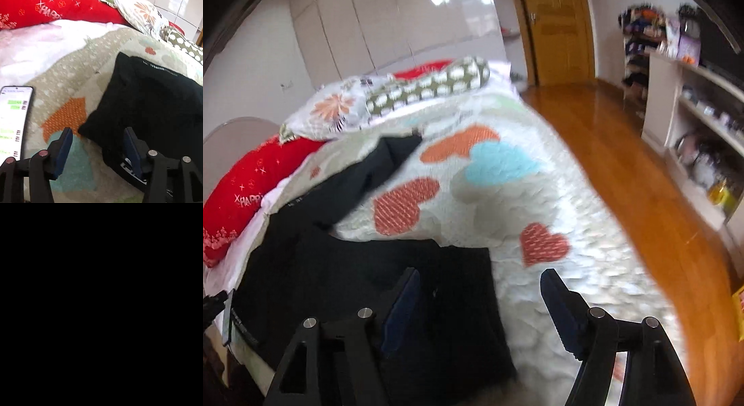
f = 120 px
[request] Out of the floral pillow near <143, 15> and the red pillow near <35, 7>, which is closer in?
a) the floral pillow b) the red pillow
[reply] b
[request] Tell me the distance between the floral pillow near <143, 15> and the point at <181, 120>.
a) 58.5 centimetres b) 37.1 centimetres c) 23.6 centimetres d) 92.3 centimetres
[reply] a
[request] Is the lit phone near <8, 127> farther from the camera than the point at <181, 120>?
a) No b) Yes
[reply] a
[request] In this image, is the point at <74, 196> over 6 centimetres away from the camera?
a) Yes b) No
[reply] a
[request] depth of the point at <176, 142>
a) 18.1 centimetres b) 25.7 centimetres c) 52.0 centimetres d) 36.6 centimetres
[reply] a
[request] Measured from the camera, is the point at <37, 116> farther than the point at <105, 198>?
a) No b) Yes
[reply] b
